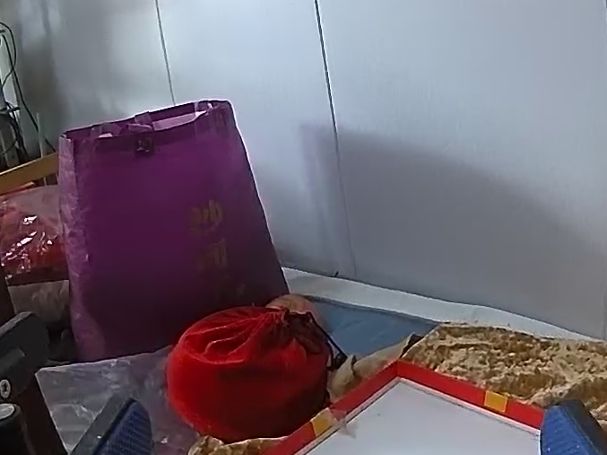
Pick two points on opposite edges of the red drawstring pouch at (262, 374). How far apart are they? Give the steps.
True size ≈ 17.2 cm
Edge pixels: (166, 374), (327, 374)
Size in pixels = 327 - 166 = 161 px
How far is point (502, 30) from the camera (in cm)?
56.5
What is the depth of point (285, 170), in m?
0.871
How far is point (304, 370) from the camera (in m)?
0.557
